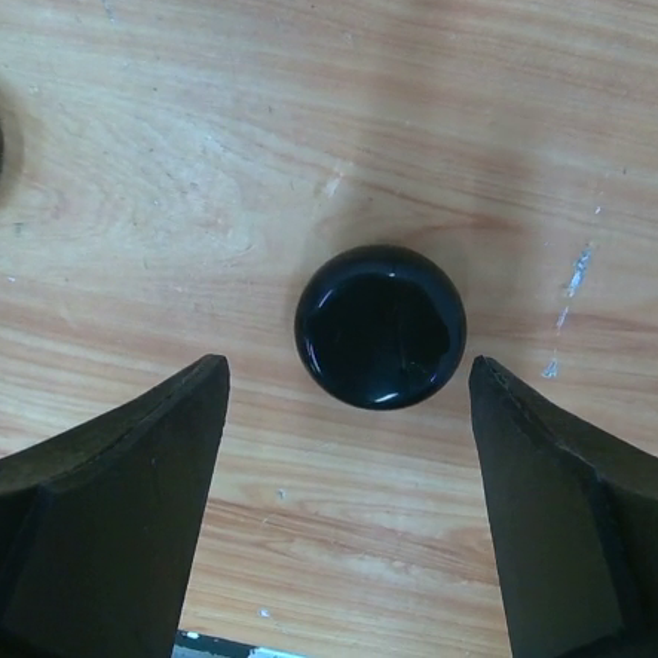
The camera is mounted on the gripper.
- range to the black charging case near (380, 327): 6 inches
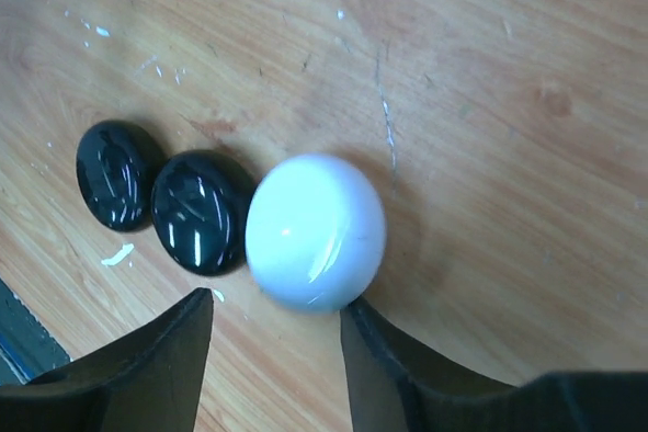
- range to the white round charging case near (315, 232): 5 inches
